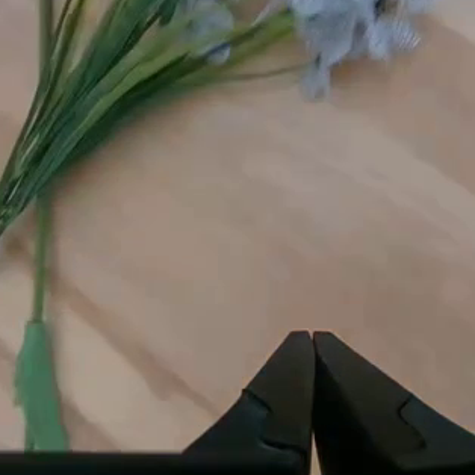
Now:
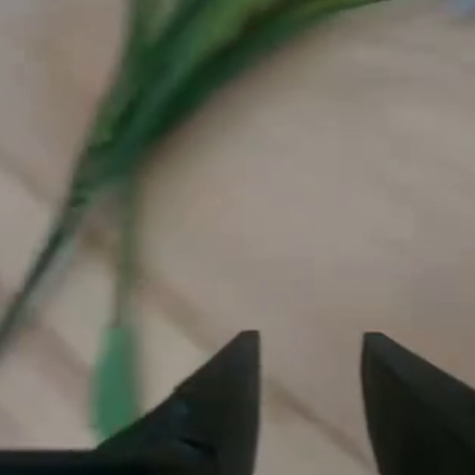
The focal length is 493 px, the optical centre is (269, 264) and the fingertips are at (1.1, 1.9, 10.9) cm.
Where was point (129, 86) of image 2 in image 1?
[41, 131]
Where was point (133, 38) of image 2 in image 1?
[47, 93]
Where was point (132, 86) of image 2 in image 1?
[43, 131]
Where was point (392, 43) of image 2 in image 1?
[257, 112]
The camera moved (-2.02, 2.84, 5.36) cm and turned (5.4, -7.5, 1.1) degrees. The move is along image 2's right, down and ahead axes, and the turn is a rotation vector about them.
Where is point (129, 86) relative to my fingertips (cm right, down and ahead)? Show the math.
Match in image 1: (41, 131)
Lens distortion: small
Corrected for the turn = (41, 131) rotated by (-5.4, 7.5, -1.1) degrees = (117, 188)
Shift in y = 188 - 86 = 102 px
Pixels from centre = 188 - 264 = -76 px
Depth = (focal length * move down - pixels from centre * move ahead) / shift = (493 * 2.84 - (-76) * 5.36) / 102 = (1400.12 - (-407.36)) / 102 = 1807.48 / 102 = 17.7 cm
Right of the camera = (x - centre x) * depth / focal length = (129 - 269) * 17.7 / 493 = -5.0 cm
Down from the camera = (y - centre y) * depth / focal length = (86 - 264) * 17.7 / 493 = -6.4 cm
Offset = (right, down, depth) - fingertips = (-5.0, -6.4, 17.7) - (1.1, 1.9, 10.9) = (-6.1, -8.3, 6.8) cm
Is that point where the fingertips would close? no
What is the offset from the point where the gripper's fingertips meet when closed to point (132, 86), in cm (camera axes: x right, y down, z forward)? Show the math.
Match in image 1: (43, 131)
Lens distortion: small
Corrected for the turn = (43, 131) rotated by (-5.4, 7.5, -1.1) degrees = (119, 188)
Shift in y = 188 - 86 = 102 px
Pixels from centre = 188 - 264 = -76 px
Depth = (focal length * move down - pixels from centre * move ahead) / shift = (493 * 2.84 - (-76) * 5.36) / 102 = (1400.12 - (-407.36)) / 102 = 1807.48 / 102 = 17.7 cm
Right of the camera = (x - centre x) * depth / focal length = (132 - 269) * 17.7 / 493 = -4.9 cm
Down from the camera = (y - centre y) * depth / focal length = (86 - 264) * 17.7 / 493 = -6.4 cm
Offset = (right, down, depth) - fingertips = (-4.9, -6.4, 17.7) - (1.1, 1.9, 10.9) = (-6.0, -8.3, 6.8) cm
Is that point where the fingertips would close? no
